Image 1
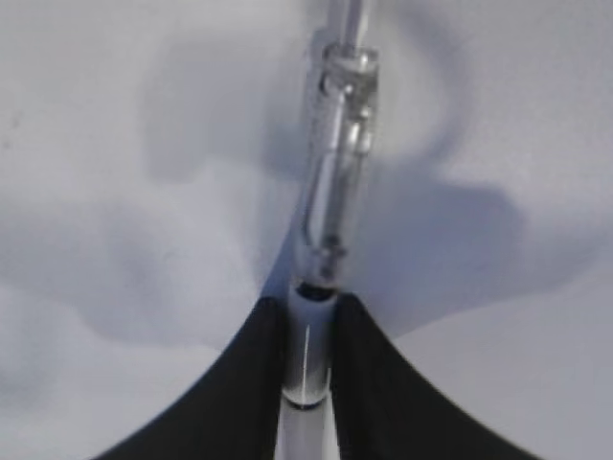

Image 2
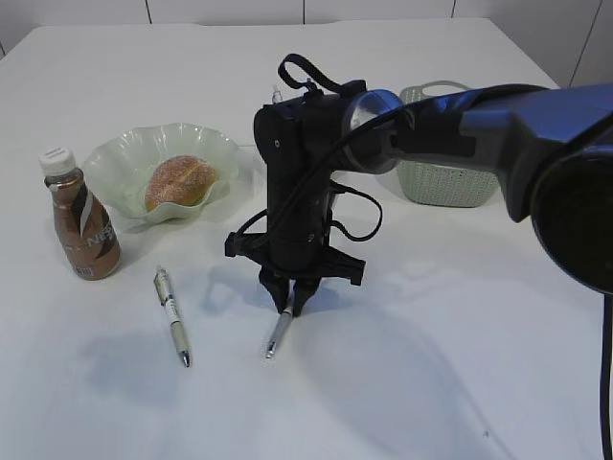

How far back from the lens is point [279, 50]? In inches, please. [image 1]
3.7 inches
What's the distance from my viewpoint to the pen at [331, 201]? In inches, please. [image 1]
4.0 inches
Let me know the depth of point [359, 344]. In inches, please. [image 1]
3.6 inches
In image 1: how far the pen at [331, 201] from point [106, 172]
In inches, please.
2.0 inches
